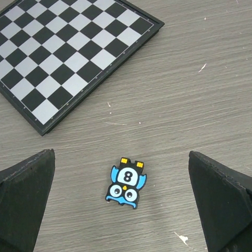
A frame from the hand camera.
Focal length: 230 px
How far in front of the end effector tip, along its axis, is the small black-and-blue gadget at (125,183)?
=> About 6.8 cm.
